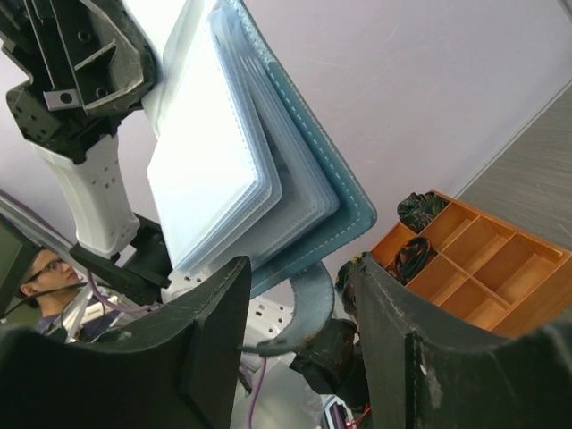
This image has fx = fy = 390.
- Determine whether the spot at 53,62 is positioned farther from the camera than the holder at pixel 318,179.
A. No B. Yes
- B. Yes
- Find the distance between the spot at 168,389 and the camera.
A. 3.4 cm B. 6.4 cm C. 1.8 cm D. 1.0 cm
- B. 6.4 cm
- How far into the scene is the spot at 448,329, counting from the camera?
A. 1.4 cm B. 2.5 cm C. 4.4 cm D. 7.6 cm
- D. 7.6 cm
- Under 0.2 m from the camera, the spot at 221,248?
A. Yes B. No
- A. Yes
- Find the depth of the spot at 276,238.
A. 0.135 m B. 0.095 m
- A. 0.135 m
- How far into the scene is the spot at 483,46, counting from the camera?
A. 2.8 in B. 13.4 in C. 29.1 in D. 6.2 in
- C. 29.1 in
